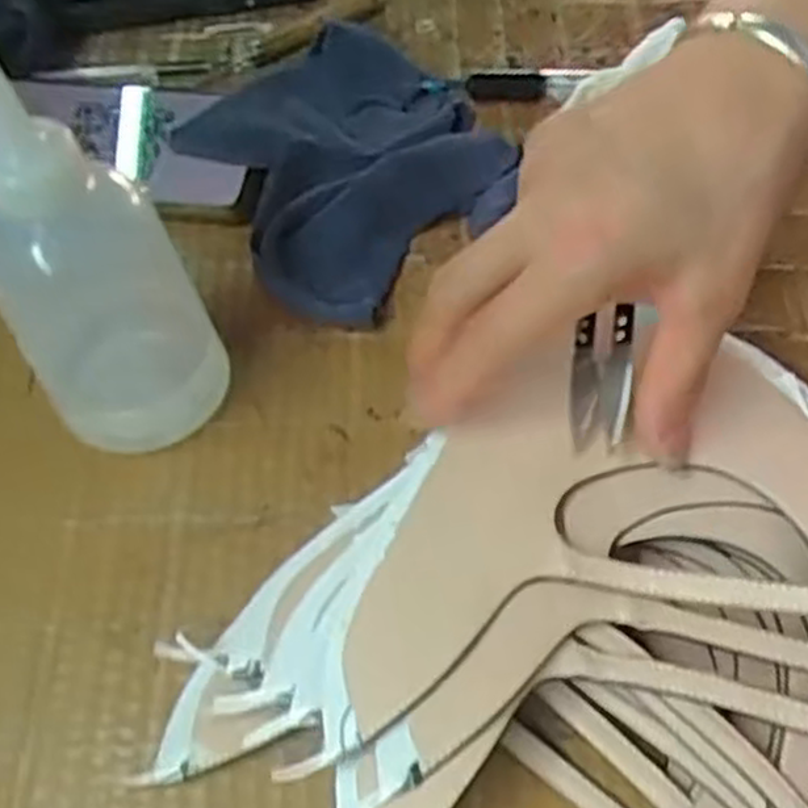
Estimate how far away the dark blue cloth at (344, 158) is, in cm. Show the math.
Edge pixels: (274, 299), (510, 140)
Physical size ≈ 12.4 cm
Apparent size = √((510 - 274)² + (299 - 140)²) = 285 px
Focal length ≈ 960 px
Depth = focal length × physical size / apparent size = 960 × 12.4 / 285 = 41.8 cm
